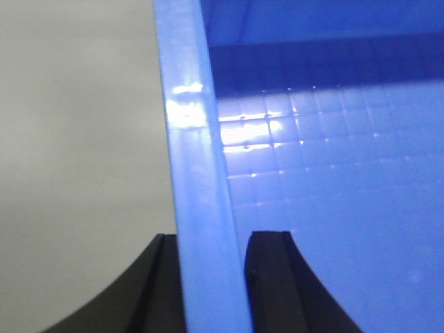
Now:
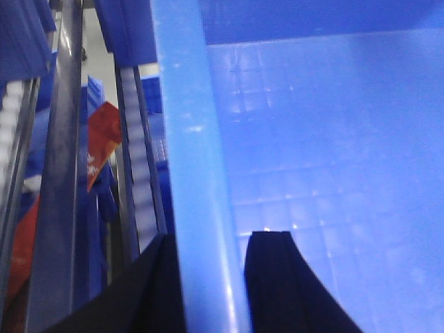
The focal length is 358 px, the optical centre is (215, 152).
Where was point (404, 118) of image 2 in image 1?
[402, 119]
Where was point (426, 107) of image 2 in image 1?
[423, 108]
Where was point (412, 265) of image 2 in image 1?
[409, 266]
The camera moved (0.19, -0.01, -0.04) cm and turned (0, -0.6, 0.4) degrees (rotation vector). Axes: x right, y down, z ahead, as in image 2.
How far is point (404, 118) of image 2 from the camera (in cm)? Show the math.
Same point in image 1: (402, 119)
Lens distortion: small
Without the rotation = (402, 119) rotated by (0, 0.6, -0.4) degrees = (407, 117)
Parallax in x = 407 - 404 = 3 px, too small to triangulate
Estimated depth ≈ 30.0 cm
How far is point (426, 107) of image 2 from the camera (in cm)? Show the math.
Same point in image 1: (423, 108)
Lens distortion: small
Without the rotation = (423, 108) rotated by (0, 0.6, -0.4) degrees = (428, 106)
Parallax in x = 428 - 426 = 2 px, too small to triangulate
Estimated depth ≈ 30.6 cm
